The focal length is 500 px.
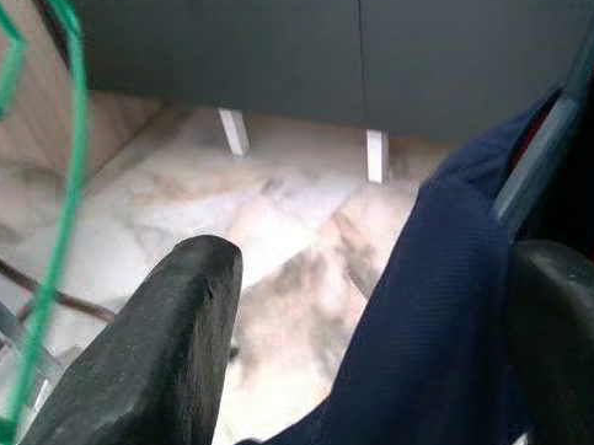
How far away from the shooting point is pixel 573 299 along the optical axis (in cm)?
7.0

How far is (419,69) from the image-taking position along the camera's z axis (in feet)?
2.674

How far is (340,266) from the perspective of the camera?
972mm

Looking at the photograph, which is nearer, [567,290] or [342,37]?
[567,290]

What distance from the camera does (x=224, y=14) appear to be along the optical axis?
0.898m

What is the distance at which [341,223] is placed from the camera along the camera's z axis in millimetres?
1049

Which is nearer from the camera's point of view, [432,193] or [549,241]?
[549,241]

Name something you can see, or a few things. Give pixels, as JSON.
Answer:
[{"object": "grey-blue hanger", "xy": [565, 105]}]

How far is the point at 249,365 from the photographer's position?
85.6cm

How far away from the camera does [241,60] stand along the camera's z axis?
949mm

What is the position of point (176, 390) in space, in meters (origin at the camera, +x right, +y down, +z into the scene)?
(-0.015, 0.021, 0.062)

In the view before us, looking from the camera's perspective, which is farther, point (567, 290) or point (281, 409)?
point (281, 409)

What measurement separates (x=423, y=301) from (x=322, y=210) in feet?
3.275

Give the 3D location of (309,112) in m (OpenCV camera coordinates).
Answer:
(0.025, -0.214, 0.967)

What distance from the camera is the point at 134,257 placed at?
3.525 ft

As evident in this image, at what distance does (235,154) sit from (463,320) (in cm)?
121.3

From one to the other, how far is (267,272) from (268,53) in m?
0.416

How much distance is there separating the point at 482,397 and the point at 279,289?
0.873m
